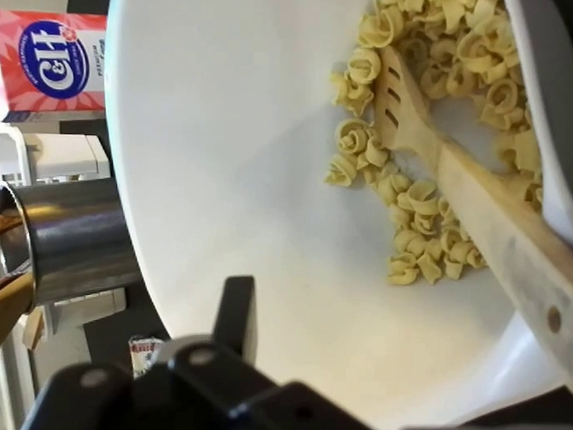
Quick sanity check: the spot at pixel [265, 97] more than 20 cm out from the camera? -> yes
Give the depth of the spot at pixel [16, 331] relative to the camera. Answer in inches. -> The spot at pixel [16, 331] sits about 40.5 in away.
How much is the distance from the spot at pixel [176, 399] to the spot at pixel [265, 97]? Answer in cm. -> My estimate is 30.8 cm.
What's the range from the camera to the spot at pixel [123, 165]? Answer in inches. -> Maybe 15.1 in.
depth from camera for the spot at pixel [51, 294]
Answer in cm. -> 64.7 cm.
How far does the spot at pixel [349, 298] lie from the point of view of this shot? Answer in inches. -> About 14.7 in.
